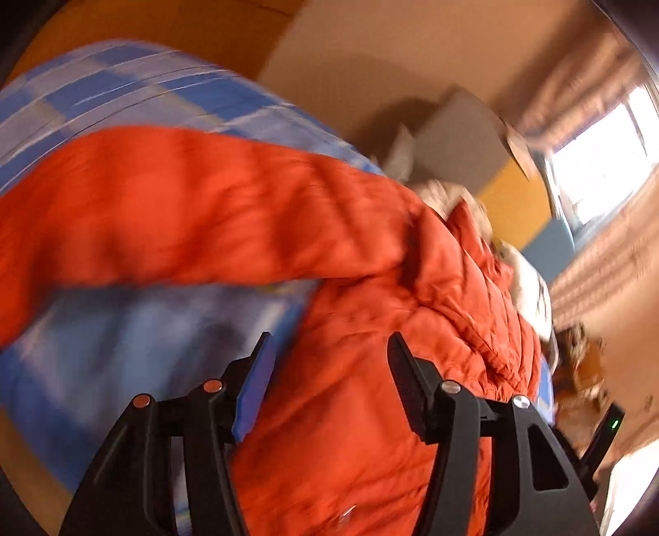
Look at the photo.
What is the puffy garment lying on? A blue checked cloth.
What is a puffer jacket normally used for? It is worn to keep a person warm in cold weather.
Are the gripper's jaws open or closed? They are open.
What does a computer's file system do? It organizes how files are stored on a drive and keeps track of where to find them.
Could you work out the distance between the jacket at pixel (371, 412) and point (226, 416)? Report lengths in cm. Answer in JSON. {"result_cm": 10.5}
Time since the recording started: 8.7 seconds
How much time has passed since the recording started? 8.7 seconds have passed since the recording started.
